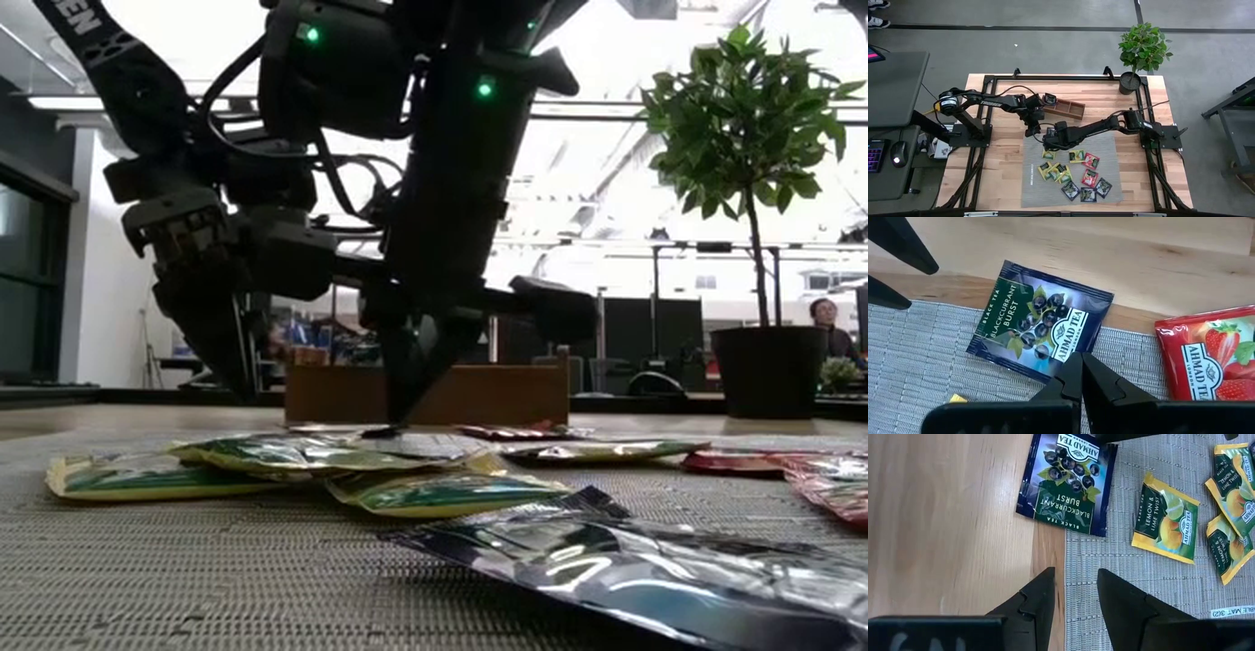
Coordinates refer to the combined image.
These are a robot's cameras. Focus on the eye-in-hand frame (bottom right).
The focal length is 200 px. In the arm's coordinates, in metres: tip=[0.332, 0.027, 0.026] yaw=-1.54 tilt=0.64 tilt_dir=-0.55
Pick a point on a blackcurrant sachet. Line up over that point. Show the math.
Blackcurrant sachet: at (1067, 485)
Where the gripper would land: (1065, 578)
Offset right in the picture ≈ -0.002 m
Offset up in the picture ≈ 0.062 m
Picture right, in the arm's axes = (cos(yaw), sin(yaw)) = (cos(-1.54), sin(-1.54)) = (0.031, -1.000)
Picture up, in the arm's axes = (-sin(yaw), cos(yaw)) = (1.000, 0.031)
Move = offset right × picture right + offset up × picture up = -0.002 × (0.031, -1.000) + 0.062 × (1.000, 0.031) = (0.062, 0.004) m
Target = tip + move = (0.332, 0.027) + (0.062, 0.004) = (0.394, 0.031) m
Distance to move = √(0.062² + 0.004²) = 0.062 m
Already lined up (within 0.02 m)? 0.062 ≥ 0.02, so no
